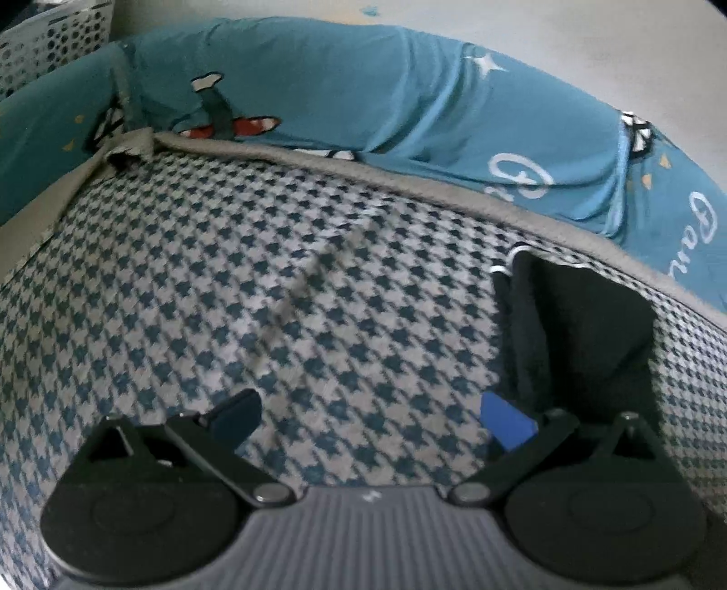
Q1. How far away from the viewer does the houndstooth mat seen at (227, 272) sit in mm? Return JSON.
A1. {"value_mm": 250}

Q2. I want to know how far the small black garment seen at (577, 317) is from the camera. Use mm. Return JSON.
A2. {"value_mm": 233}

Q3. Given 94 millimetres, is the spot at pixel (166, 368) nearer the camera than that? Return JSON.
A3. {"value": false}

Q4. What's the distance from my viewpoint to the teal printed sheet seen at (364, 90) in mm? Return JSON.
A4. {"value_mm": 320}

